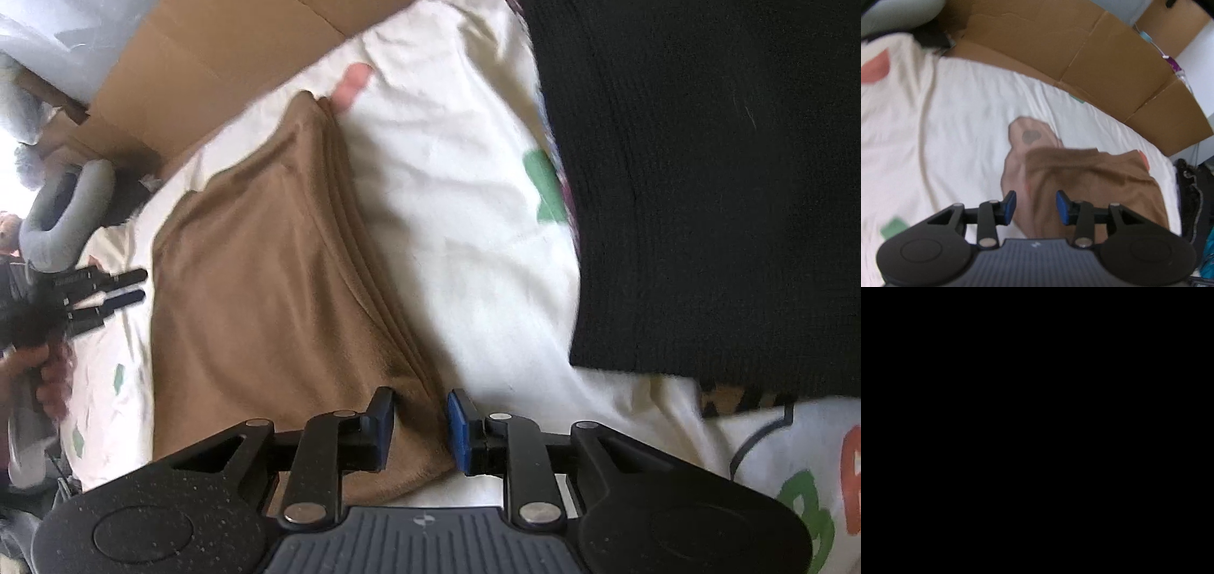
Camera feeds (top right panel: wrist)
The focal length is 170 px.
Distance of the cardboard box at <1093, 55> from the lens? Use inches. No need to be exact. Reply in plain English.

Seen from the camera, the cardboard box at <1093, 55> lies at a depth of 11 inches.

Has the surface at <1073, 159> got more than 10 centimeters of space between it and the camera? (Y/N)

Y.

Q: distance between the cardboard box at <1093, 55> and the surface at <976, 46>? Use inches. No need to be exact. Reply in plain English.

A straight line from the cardboard box at <1093, 55> to the surface at <976, 46> would be 11 inches long.

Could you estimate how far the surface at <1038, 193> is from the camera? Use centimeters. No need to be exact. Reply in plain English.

Measured from the camera, the surface at <1038, 193> is 18 centimeters away.

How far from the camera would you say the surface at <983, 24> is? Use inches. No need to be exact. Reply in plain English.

The camera sees the surface at <983, 24> at a depth of 11 inches.

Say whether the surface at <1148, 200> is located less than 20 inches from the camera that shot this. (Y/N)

Y.

